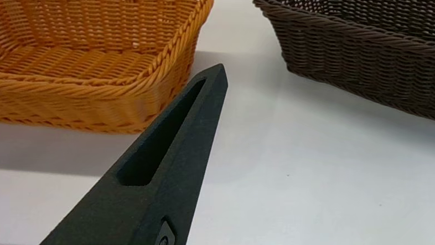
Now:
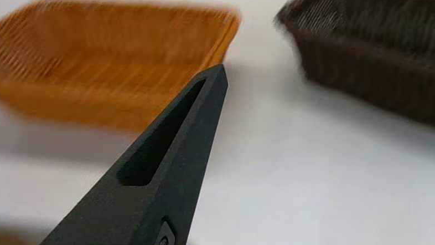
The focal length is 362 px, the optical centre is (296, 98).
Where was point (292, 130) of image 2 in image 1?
[274, 123]
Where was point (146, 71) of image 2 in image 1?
[109, 60]
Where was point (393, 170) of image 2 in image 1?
[390, 166]
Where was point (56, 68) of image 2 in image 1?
[5, 58]
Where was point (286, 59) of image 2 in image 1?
[266, 46]
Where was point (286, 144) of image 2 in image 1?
[268, 139]
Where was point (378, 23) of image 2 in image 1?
[367, 4]
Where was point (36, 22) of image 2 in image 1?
out of view
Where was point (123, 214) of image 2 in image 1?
on the gripper
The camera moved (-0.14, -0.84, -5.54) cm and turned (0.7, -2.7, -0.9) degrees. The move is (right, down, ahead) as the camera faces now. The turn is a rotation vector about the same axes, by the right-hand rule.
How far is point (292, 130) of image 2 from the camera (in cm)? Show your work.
Match in image 1: (274, 123)
Lens distortion: small
Without the rotation = (274, 123) rotated by (-0.7, 2.7, 0.9) degrees = (291, 127)
Disparity in y = 127 − 130 = -3 px, too small to triangulate
Estimated depth ≈ 46.7 cm
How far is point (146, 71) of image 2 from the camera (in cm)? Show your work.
Match in image 1: (109, 60)
Lens distortion: too large to triangulate
Estimated depth ≈ 54.7 cm
